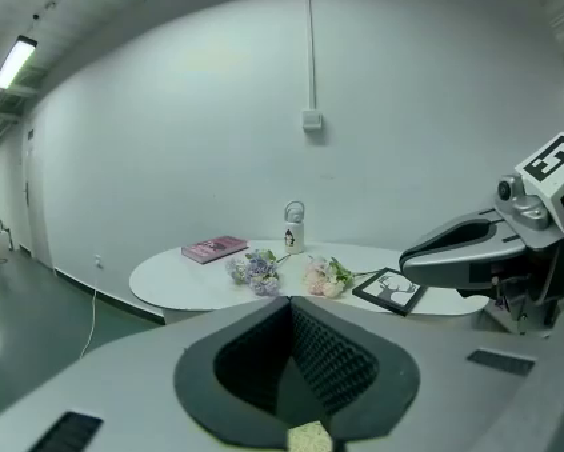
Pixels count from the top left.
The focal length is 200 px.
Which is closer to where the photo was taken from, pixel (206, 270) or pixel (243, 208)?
Pixel (206, 270) sits closer.

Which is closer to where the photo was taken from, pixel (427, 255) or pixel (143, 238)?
Pixel (427, 255) sits closer.

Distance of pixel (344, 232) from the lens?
That's 93.5 centimetres.

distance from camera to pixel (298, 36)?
Roughly 75.3 centimetres from the viewpoint.

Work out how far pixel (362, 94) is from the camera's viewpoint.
Depth: 77.2 centimetres.

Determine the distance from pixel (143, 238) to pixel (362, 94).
That's roughly 154.3 centimetres.

